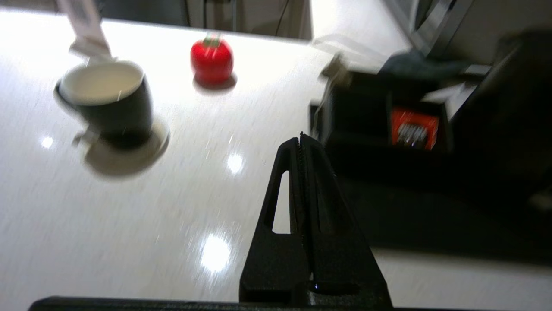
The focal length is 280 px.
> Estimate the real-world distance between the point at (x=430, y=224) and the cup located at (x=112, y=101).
around 39.6 cm
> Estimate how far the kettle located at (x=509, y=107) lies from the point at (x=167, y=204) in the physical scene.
around 40.6 cm
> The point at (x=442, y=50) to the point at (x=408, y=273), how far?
around 46.4 cm
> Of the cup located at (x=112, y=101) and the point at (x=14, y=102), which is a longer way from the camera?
the point at (x=14, y=102)
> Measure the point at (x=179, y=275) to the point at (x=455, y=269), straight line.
around 29.0 cm
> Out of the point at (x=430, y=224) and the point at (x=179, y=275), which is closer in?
the point at (x=179, y=275)
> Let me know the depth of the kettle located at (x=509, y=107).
around 30.8 cm
